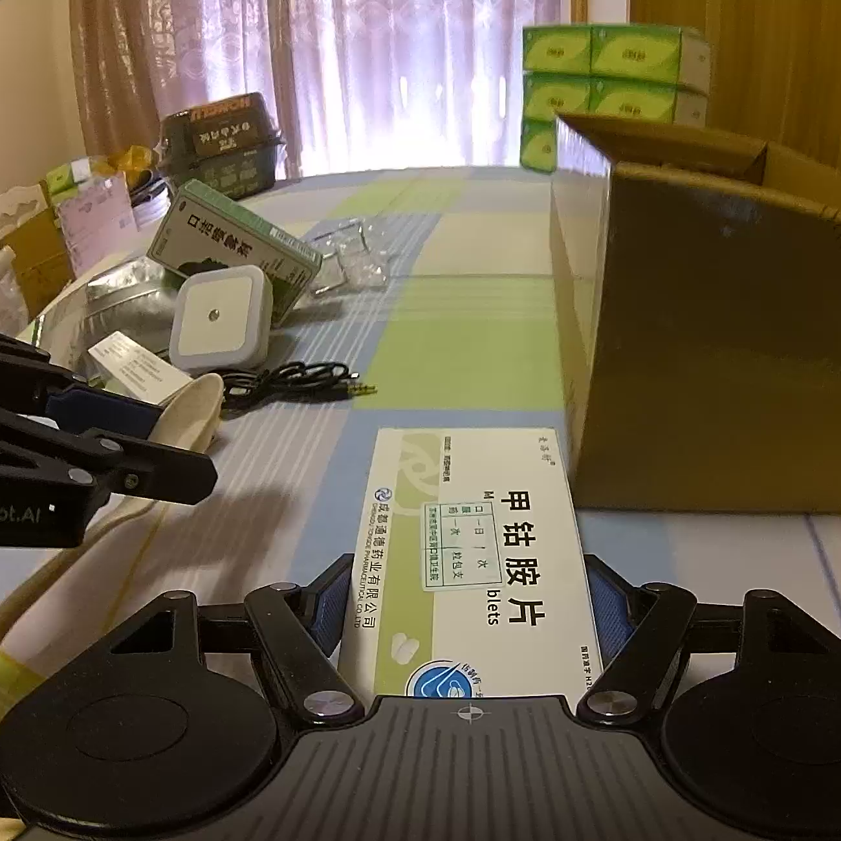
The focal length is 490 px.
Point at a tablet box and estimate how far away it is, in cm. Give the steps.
Pixel: (471, 550)
Edges: (352, 567), (585, 567)
Size in the image = 585 - 352 = 233 px
Actual size ~ 6.3 cm
Distance from the camera = focal length * actual size / size in the image = 490 * 6.3 / 233 = 13.2 cm
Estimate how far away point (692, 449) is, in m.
0.16
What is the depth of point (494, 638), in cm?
11.1
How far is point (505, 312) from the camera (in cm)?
32.0
